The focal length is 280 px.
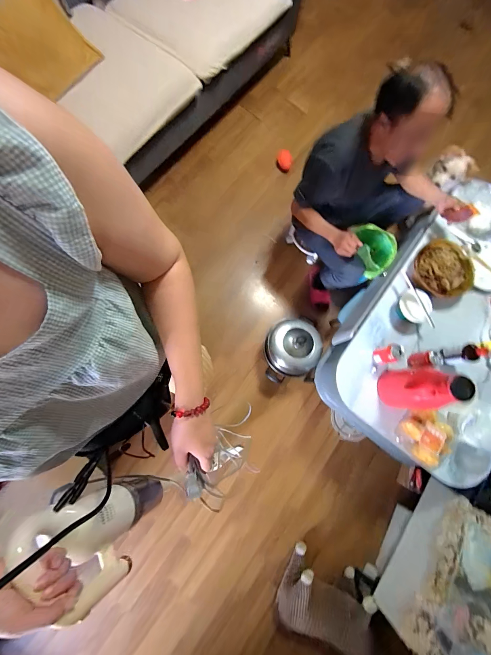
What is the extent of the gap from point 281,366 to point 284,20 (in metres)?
1.931

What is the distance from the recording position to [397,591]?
1.097 metres

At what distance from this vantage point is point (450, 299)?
110.0cm

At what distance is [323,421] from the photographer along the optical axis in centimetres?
149.5

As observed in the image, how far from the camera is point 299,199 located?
1.169 metres

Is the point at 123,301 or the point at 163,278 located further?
the point at 163,278

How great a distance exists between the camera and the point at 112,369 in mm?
323

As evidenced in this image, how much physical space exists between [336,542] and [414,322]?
1.216 metres

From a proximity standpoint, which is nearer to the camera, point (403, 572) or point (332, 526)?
point (403, 572)

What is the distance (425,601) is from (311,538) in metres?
0.693

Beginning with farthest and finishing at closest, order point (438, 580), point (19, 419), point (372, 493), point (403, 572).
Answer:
point (372, 493), point (403, 572), point (438, 580), point (19, 419)

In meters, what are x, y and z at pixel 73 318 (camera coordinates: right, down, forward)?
(-0.152, -0.008, 0.247)

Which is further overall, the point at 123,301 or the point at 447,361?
the point at 447,361

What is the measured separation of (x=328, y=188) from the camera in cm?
110.5

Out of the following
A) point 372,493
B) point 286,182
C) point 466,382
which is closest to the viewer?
point 466,382

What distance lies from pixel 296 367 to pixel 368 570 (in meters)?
1.010

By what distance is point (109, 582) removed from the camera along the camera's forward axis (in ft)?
1.392

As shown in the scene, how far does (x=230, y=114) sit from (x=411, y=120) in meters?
1.337

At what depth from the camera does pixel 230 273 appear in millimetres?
1721

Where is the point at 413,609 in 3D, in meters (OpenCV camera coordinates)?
(0.618, 1.037, 1.024)

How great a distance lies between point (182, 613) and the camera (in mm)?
1466

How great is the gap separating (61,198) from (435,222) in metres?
1.516

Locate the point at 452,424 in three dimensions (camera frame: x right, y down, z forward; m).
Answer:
(0.778, 0.363, 1.044)
